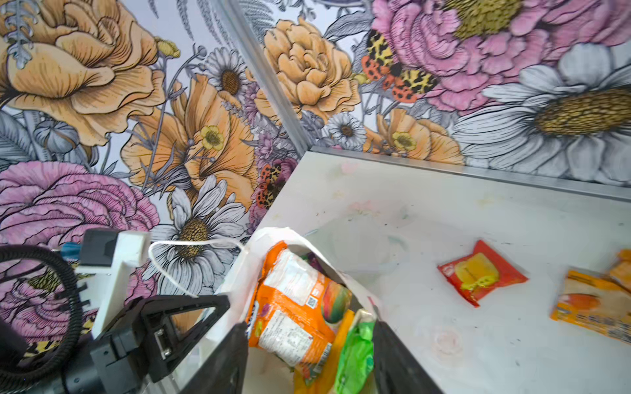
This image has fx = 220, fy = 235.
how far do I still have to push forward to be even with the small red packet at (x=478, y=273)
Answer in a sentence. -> The approach-axis offset between the TCP and the small red packet at (x=478, y=273) is 8.7in.
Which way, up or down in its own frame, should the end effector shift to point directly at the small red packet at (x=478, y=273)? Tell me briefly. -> Move the gripper down.
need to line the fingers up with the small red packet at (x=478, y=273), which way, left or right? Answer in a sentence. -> In the photo, the small red packet at (x=478, y=273) is found to the right of the gripper.
